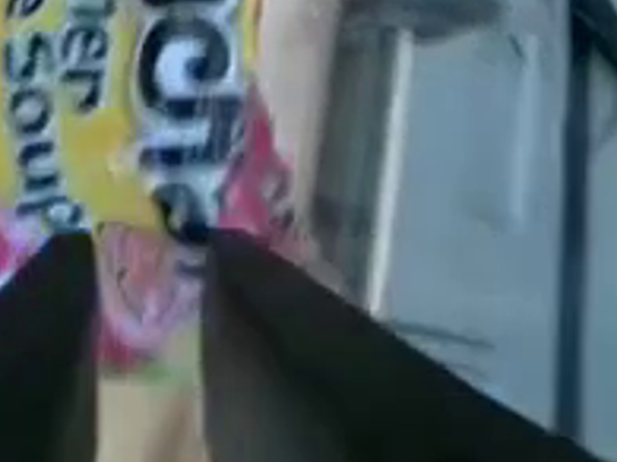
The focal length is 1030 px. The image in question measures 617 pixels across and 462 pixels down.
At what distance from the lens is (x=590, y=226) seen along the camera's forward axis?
1951mm

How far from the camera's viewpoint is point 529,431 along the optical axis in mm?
71

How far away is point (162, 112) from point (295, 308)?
4.8cm

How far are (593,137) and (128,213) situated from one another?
194.0 centimetres

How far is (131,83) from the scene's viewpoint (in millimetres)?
130

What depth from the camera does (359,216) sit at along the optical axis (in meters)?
0.438

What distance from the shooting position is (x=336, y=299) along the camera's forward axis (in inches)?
3.57

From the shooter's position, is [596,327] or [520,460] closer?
[520,460]

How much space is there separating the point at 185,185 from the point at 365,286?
0.308 m

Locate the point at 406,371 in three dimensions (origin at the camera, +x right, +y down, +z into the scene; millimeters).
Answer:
(6, 10, 77)

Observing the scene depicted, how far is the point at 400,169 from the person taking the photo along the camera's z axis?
447 millimetres

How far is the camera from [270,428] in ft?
0.269

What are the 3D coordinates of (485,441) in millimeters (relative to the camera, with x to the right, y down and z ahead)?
(10, 13, 69)

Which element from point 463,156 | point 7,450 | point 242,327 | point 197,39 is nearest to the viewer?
point 7,450

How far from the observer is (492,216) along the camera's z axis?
1787 millimetres

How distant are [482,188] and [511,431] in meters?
1.730

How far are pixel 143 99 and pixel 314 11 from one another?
336mm

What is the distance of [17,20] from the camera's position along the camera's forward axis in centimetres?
14.0

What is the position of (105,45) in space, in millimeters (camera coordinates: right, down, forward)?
(-27, -24, 133)

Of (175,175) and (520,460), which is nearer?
(520,460)

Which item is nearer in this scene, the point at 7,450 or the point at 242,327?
the point at 7,450

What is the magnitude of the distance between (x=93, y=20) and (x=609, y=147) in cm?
197.1

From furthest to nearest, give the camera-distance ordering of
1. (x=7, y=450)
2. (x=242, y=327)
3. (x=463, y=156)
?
1. (x=463, y=156)
2. (x=242, y=327)
3. (x=7, y=450)
